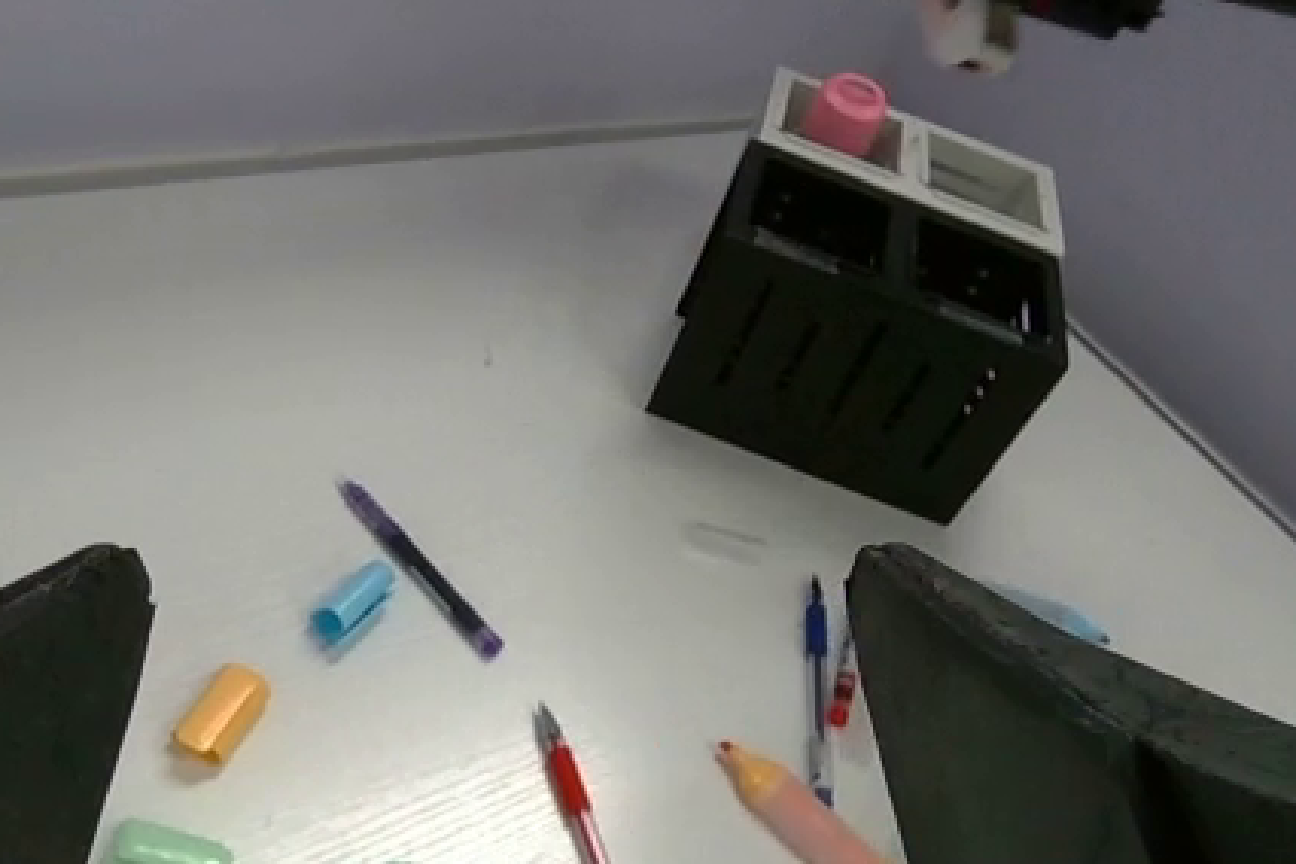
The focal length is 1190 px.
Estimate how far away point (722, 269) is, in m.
0.605
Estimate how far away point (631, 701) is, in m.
0.539
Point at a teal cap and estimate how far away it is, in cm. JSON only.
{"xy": [339, 619], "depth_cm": 50.7}
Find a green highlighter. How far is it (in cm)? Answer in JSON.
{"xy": [156, 862], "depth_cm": 41.9}
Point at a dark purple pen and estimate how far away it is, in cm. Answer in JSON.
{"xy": [476, 631], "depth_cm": 53.7}
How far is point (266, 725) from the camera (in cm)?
48.2
